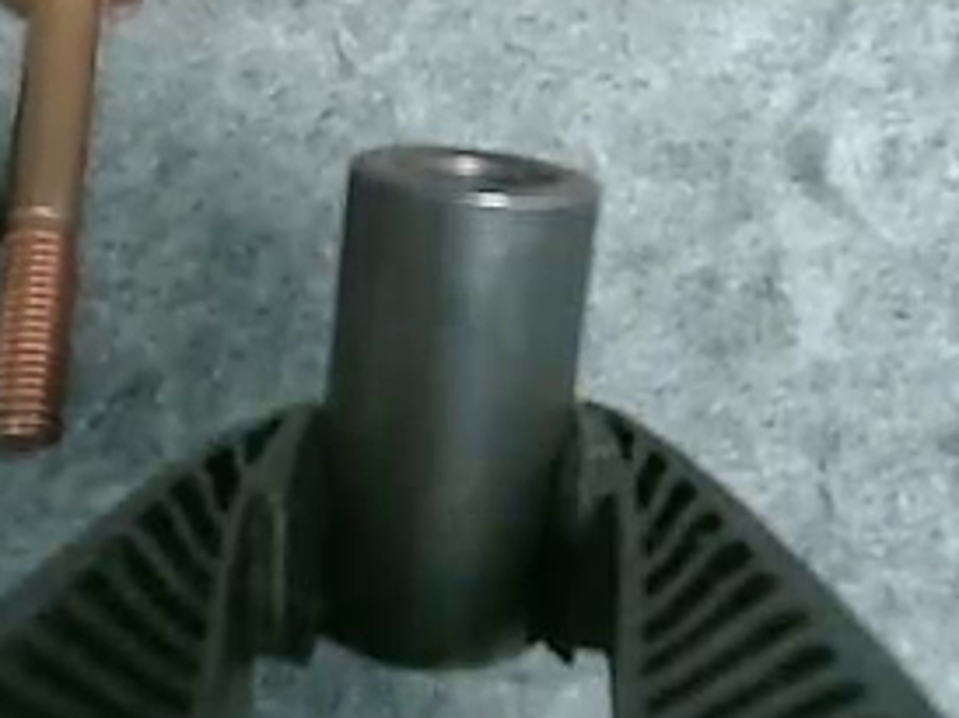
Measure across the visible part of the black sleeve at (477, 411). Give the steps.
Physical size ≈ 1.9 cm
Edges: (327, 395), (567, 422)
Apparent size = √((567 - 327)² + (422 - 395)²) = 242 px
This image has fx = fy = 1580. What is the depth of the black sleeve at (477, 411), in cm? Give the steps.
Depth = focal length · physical size / apparent size = 1580 · 1.9 / 242 = 12.4 cm
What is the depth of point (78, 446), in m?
0.20
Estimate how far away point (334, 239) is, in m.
0.21
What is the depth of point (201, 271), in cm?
21.0
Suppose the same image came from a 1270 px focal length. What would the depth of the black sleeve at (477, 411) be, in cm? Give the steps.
Depth = focal length · physical size / apparent size = 1270 · 1.9 / 242 = 10.0 cm
